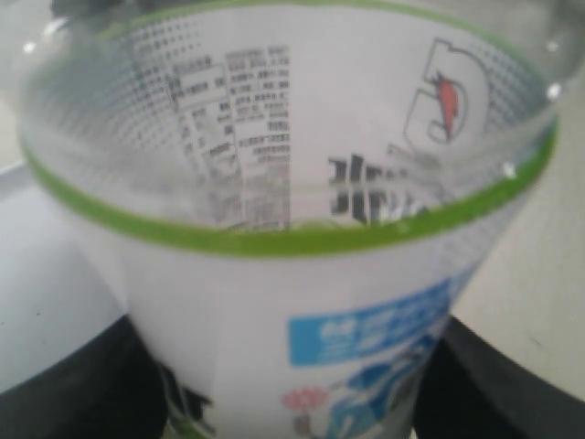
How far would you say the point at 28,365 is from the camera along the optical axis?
17.3 centimetres

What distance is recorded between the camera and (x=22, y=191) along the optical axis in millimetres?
254

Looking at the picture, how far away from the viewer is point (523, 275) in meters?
0.198

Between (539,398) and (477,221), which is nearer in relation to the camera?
(539,398)

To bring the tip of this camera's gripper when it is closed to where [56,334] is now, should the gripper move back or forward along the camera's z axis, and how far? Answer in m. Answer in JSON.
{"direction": "forward", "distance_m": 0.063}

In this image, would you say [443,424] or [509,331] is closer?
[443,424]

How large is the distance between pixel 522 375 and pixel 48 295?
7.40 inches

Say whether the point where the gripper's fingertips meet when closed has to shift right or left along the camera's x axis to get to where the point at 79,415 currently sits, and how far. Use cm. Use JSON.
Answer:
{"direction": "left", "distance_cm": 3.1}

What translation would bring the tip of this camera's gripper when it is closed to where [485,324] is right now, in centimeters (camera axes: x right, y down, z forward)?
(7.5, 1.8, 6.0)

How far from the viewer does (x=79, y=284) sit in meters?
0.202

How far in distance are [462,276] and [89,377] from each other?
17.2 cm

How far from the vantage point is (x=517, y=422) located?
0.063m

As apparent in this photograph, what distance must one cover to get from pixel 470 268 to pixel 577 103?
0.587 feet

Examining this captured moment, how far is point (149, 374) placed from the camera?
0.296ft

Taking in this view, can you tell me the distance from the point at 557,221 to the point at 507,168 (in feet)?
0.158

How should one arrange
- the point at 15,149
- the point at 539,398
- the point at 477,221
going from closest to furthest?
the point at 539,398 < the point at 477,221 < the point at 15,149

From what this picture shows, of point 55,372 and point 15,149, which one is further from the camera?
point 15,149

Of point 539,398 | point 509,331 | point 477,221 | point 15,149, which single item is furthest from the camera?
point 15,149

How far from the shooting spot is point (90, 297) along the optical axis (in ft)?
0.643

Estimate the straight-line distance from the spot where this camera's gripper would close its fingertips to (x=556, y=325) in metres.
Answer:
0.120

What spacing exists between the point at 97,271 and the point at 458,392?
6.86 inches

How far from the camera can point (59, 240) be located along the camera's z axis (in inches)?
8.80

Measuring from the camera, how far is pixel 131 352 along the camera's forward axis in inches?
3.26

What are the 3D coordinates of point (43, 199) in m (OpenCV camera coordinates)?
(-0.135, 0.000, 0.248)

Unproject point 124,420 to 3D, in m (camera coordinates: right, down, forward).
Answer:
(-0.029, 0.038, 0.079)

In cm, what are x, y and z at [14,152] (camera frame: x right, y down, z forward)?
(-17.2, -2.9, 28.2)

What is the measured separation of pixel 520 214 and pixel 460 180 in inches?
1.47
